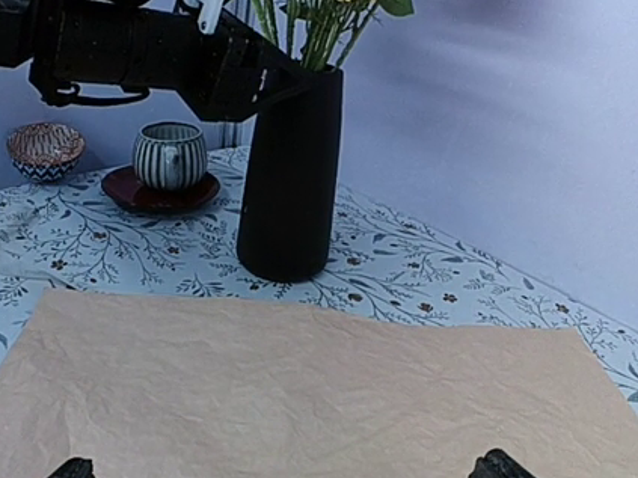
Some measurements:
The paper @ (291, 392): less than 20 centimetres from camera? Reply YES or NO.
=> NO
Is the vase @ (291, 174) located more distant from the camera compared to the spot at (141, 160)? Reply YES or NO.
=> NO
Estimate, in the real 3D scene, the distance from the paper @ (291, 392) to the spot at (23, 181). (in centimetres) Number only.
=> 56
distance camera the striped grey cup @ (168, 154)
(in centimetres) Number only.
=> 61
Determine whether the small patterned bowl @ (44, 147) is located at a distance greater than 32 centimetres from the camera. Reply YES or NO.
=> YES
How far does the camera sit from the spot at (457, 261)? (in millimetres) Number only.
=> 623
